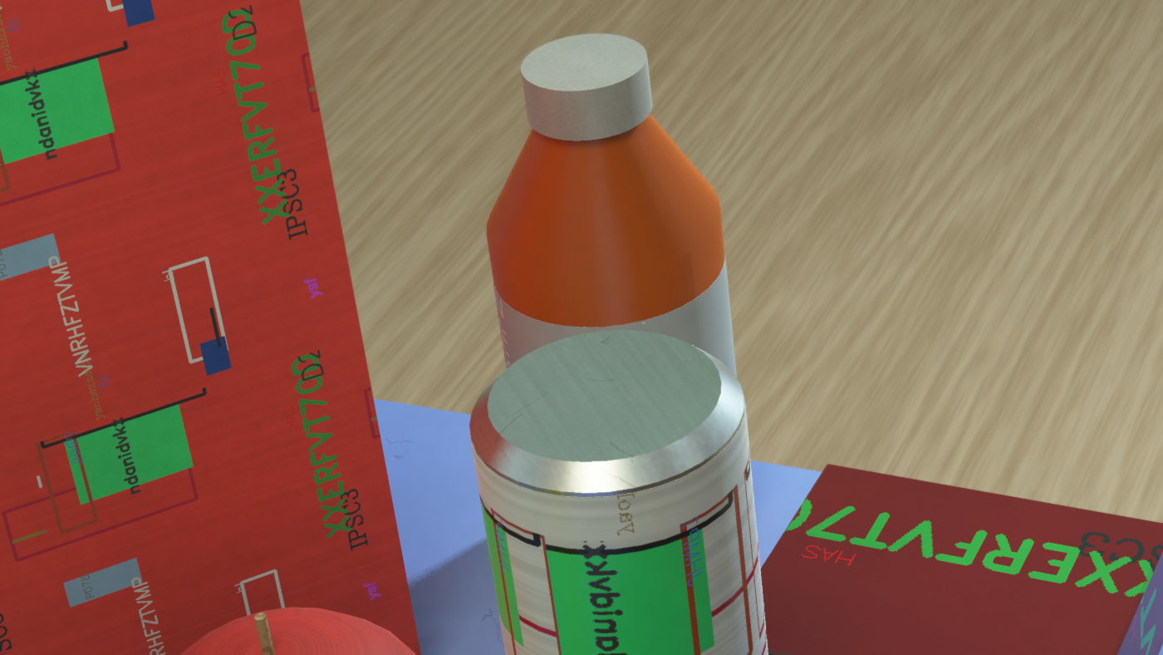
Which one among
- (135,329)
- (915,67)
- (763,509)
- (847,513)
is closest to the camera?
(135,329)

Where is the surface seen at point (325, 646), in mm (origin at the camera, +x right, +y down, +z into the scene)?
(-54, 67, 535)

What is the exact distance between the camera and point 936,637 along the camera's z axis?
572 millimetres

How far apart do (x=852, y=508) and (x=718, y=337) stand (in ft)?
0.173

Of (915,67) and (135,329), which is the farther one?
(915,67)

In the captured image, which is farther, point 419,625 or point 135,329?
point 419,625

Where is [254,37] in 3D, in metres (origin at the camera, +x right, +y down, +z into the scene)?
(-0.068, -0.060, 0.525)

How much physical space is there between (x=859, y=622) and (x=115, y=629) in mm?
170

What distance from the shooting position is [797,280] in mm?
1987

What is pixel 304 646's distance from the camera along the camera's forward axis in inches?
21.06

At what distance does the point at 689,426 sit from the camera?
1.545 ft

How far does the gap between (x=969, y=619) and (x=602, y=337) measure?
130 mm

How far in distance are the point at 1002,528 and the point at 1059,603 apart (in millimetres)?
31

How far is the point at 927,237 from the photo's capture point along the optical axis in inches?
79.54

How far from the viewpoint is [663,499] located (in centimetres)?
46.7

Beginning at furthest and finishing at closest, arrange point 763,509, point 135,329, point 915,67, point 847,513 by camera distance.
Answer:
1. point 915,67
2. point 763,509
3. point 847,513
4. point 135,329

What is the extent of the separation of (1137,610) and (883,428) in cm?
123.2

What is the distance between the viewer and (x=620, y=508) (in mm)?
465

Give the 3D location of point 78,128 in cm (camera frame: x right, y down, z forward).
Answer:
(-10.3, -4.1, 51.7)

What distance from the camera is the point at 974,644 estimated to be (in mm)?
569

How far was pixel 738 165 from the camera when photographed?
2155 mm

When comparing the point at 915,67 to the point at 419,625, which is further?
the point at 915,67

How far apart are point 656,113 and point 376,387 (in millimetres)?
463
